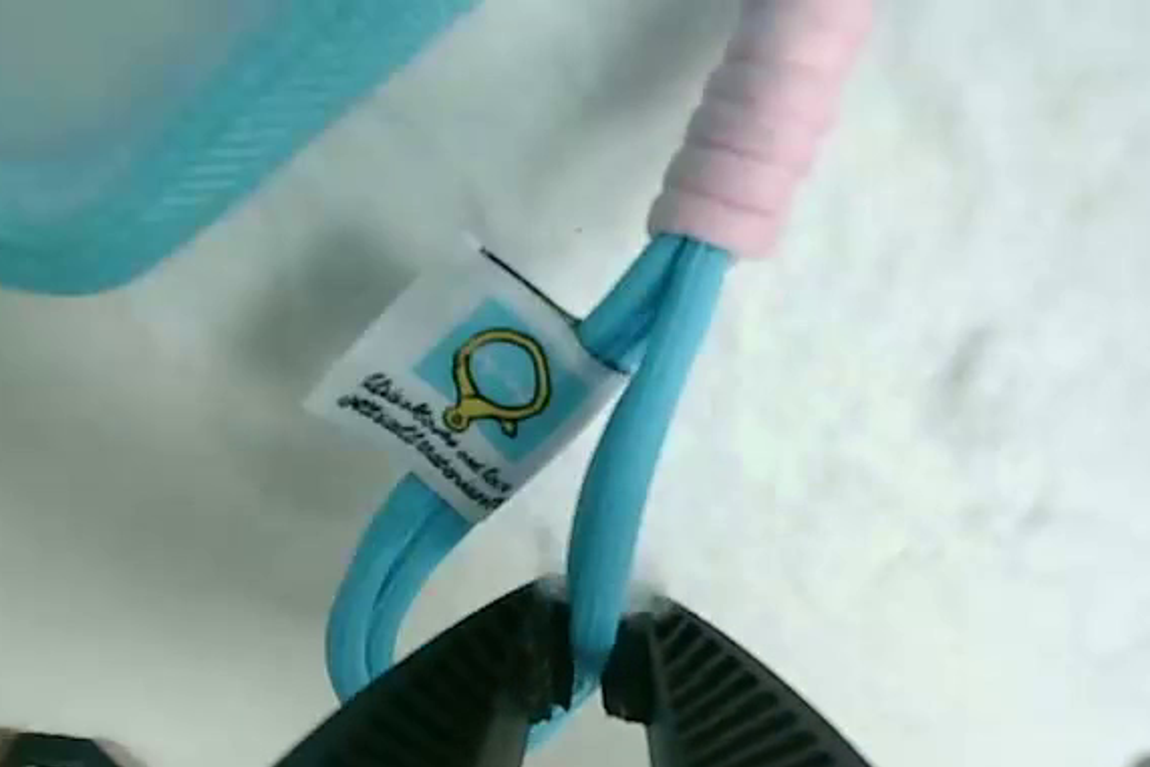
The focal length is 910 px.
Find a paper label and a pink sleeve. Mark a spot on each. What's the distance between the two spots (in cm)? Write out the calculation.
Paper label: pixel (476, 385), depth ≈ 11.8 cm
Pink sleeve: pixel (766, 121), depth ≈ 10.2 cm
Offset in the image plane ≈ 4.5 cm
Depth offset = 11.8 − 10.2 = 1.6 cm
Total distance = √(offset in the image plane² + depth offset²) = √(4.5² + 1.6²) = 4.8 cm
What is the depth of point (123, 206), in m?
0.110
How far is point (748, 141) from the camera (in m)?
0.103
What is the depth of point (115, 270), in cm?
11.4
